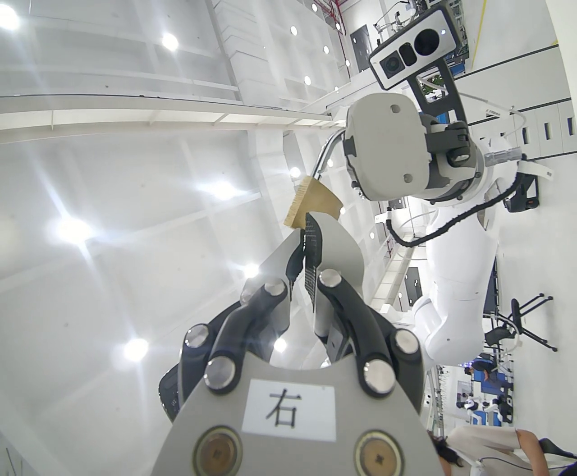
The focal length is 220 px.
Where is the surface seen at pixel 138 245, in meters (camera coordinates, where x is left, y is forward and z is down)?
(1.779, 2.419, 0.222)

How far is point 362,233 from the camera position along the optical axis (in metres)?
5.770

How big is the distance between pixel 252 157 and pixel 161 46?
77.66 inches

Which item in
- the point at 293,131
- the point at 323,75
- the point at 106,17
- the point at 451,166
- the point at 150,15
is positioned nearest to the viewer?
the point at 451,166

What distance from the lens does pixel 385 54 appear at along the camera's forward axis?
0.584ft

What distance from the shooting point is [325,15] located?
5472 mm

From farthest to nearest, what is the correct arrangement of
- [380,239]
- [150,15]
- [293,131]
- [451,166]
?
[380,239] → [293,131] → [150,15] → [451,166]

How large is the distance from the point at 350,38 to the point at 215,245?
6848 mm

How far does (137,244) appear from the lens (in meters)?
2.407

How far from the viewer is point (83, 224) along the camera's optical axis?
79.85 inches

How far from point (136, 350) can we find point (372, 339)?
308.5 centimetres

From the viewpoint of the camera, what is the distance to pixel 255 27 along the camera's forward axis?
3632 millimetres

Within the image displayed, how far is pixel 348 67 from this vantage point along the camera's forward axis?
5908 mm

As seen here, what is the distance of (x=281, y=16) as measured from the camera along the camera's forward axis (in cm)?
424.0

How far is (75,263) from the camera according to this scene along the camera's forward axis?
2005 millimetres

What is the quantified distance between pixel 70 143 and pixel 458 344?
327.9cm

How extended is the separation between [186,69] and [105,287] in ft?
10.343

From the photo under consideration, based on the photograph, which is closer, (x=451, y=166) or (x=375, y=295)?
(x=451, y=166)

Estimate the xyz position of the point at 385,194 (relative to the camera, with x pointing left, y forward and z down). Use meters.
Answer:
(-0.058, 0.134, -0.020)

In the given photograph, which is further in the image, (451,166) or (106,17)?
(106,17)

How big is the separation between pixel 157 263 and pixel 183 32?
11.275 feet

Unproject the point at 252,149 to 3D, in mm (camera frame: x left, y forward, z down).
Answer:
(658, 3620, -1303)

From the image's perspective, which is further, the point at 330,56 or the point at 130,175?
the point at 330,56
